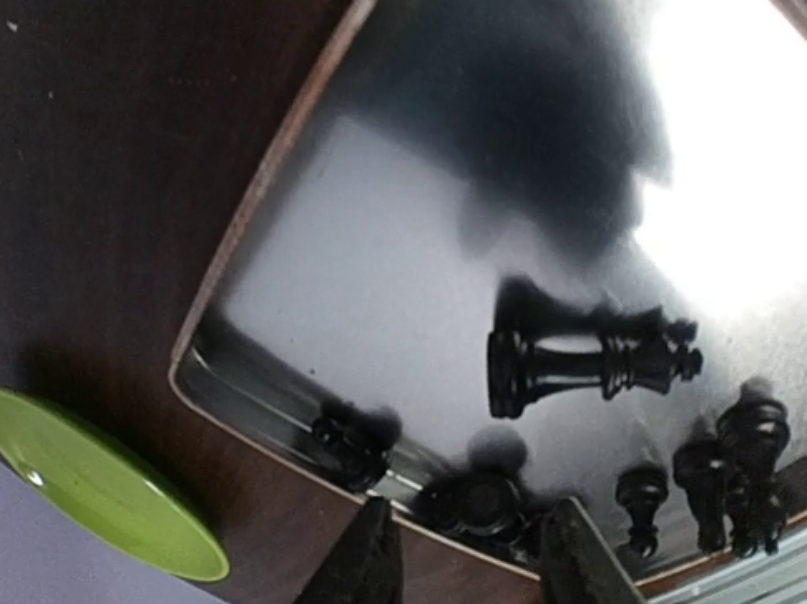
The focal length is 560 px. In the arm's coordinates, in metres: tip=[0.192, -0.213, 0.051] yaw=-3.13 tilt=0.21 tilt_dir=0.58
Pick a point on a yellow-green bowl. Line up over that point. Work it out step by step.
Yellow-green bowl: at (63, 457)
Where the gripper would land: (494, 413)
Gap right in the picture ≈ -0.211 m
Gap up in the picture ≈ -0.113 m
Picture right, in the arm's axes = (cos(yaw), sin(yaw)) = (cos(-3.13), sin(-3.13)) = (-1.000, -0.012)
Picture up, in the arm's axes = (-sin(yaw), cos(yaw)) = (0.012, -1.000)
Move = gap right × picture right + gap up × picture up = -0.211 × (-1.000, -0.012) + (-0.113) × (0.012, -1.000) = (0.210, 0.116) m
Goal = tip + move = (0.192, -0.213) + (0.210, 0.116) = (0.402, -0.097) m
Distance to move = √(0.210² + 0.116²) = 0.240 m
Lined up already (within 0.02 m)? 0.240 ≥ 0.02, so no
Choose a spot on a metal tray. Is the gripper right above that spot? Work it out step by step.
Metal tray: at (595, 100)
Where the gripper would land: (494, 413)
Gap right in the picture ≈ 0.014 m
Gap up in the picture ≈ 0.065 m
Picture right, in the arm's axes = (cos(yaw), sin(yaw)) = (cos(-3.13), sin(-3.13)) = (-1.000, -0.012)
Picture up, in the arm's axes = (-sin(yaw), cos(yaw)) = (0.012, -1.000)
Move = gap right × picture right + gap up × picture up = 0.014 × (-1.000, -0.012) + 0.065 × (0.012, -1.000) = (-0.013, -0.065) m
Goal = tip + move = (0.192, -0.213) + (-0.013, -0.065) = (0.179, -0.278) m
Distance to move = √((-0.013)² + (-0.065)²) = 0.066 m
Lined up (within 0.02 m)? 0.066 ≥ 0.02, so no
